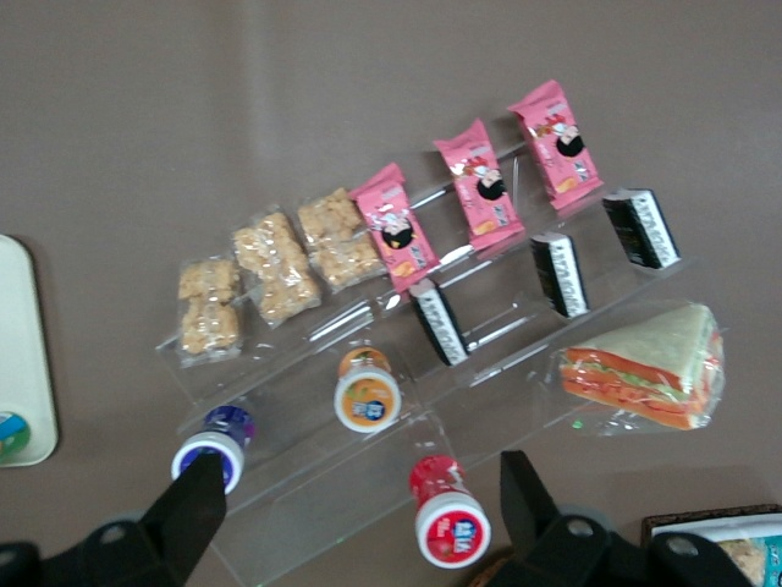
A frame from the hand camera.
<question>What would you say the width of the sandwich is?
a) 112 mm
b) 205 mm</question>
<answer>a</answer>
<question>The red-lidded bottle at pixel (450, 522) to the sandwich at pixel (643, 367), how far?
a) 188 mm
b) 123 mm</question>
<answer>a</answer>
